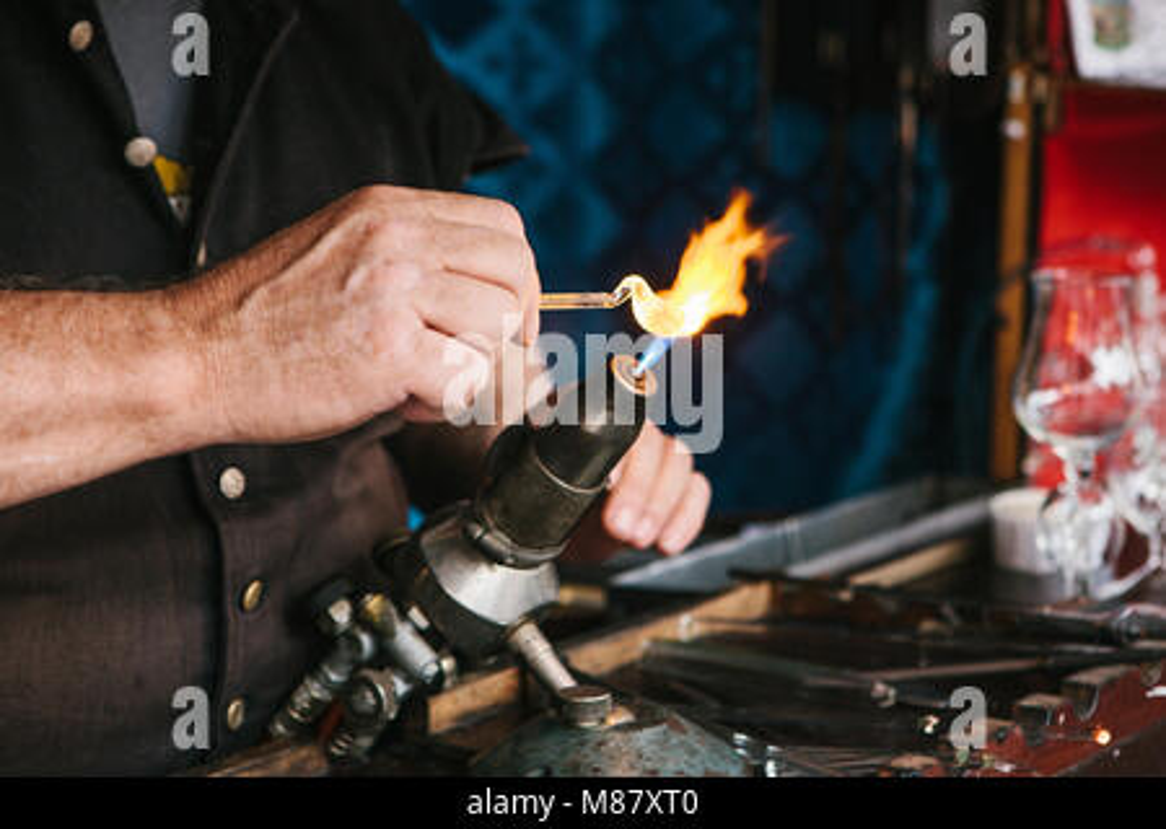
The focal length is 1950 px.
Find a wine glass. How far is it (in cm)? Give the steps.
Location: (1079, 405)
Endpoints: (1079, 591), (1081, 262)
Size in pixels = sqrt((1081 - 1079)^2 + (591 - 262)^2) = 329 px
Actual size: about 14.5 cm
Depth = focal length * actual size / size in pixels = 1950 * 14.5 / 329 = 85.9 cm
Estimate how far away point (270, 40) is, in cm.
76.5
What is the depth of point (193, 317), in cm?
58.6
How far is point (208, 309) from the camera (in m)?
0.587
